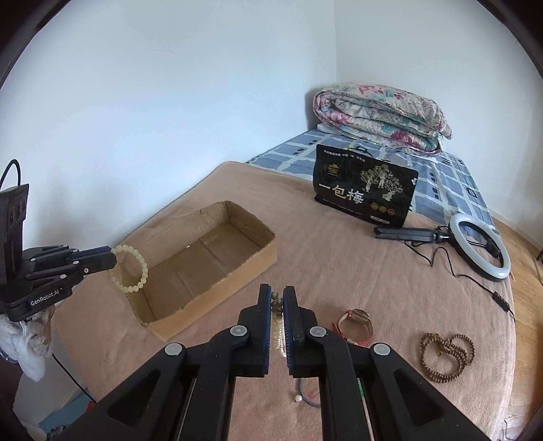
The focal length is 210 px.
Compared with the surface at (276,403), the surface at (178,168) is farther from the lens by 13.1in.
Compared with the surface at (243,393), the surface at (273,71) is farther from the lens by 17.7in.
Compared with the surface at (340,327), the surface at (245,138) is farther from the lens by 17.5in.
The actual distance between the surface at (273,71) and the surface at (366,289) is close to 33.8in.
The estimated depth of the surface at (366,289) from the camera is 12.9in.
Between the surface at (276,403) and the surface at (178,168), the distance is 23.6in.
